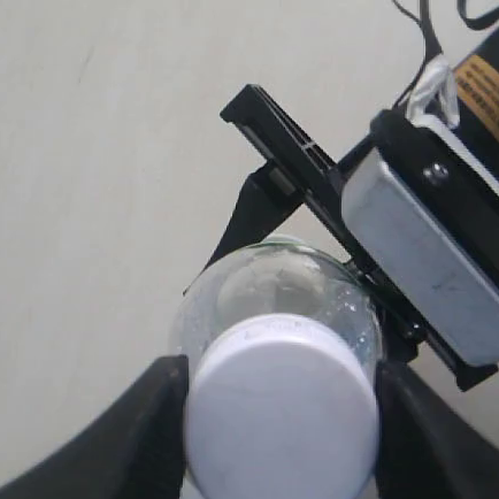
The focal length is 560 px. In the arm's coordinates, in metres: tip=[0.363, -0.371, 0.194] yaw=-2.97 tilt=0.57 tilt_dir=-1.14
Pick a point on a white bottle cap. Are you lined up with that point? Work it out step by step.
White bottle cap: at (284, 420)
Where the gripper would land: (344, 376)
Error right in the image ≈ 0.003 m
Error up in the image ≈ -0.001 m
Image right, in the arm's axes = (cos(yaw), sin(yaw)) = (cos(-2.97), sin(-2.97)) = (-0.985, -0.171)
Image up, in the arm's axes = (-sin(yaw), cos(yaw)) = (0.171, -0.985)
Move = error right × image right + error up × image up = 0.003 × (-0.985, -0.171) + (-0.001) × (0.171, -0.985) = (-0.003, 0.000) m
Goal = tip + move = (0.363, -0.371) + (-0.003, 0.000) = (0.360, -0.371) m
Distance to move = √((-0.003)² + 0.000²) = 0.003 m
Lined up (within 0.02 m)? 0.003 < 0.02, so yes
